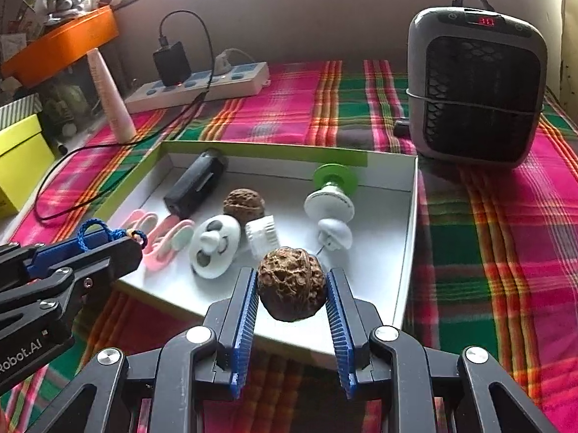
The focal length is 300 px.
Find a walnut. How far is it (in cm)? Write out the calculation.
Location: (291, 286)
Edge pixels: (282, 247), (299, 319)
Span in the image = √((299 − 282)² + (319 − 247)²) = 74 px
True span ≈ 2.9 cm
Depth = focal length × true span ÷ span in the image = 300 × 2.9 ÷ 74 = 11.8 cm
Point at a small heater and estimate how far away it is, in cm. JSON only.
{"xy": [477, 64], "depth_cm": 16.9}
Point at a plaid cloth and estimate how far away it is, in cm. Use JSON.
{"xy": [537, 264], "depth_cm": 15.4}
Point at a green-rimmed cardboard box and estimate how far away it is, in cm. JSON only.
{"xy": [379, 262], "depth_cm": 18.5}
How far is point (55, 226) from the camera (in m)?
0.281
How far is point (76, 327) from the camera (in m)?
0.180
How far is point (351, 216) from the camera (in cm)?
19.9
